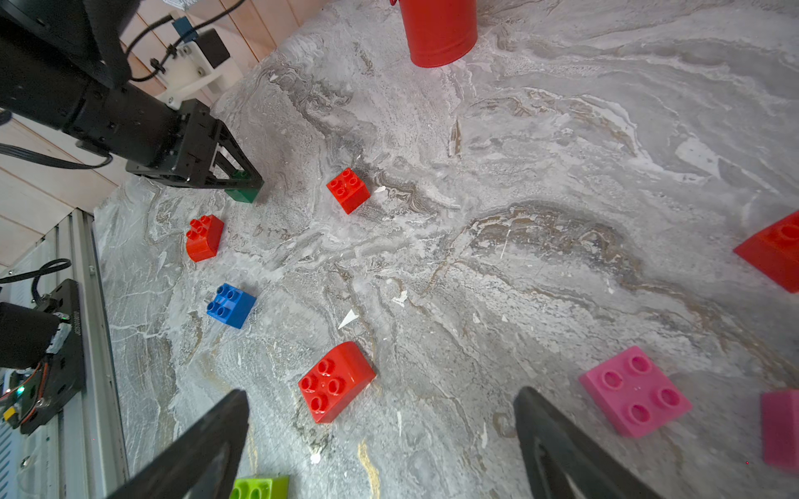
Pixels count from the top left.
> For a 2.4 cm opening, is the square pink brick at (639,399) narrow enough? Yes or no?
No
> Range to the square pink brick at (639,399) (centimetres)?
14.6
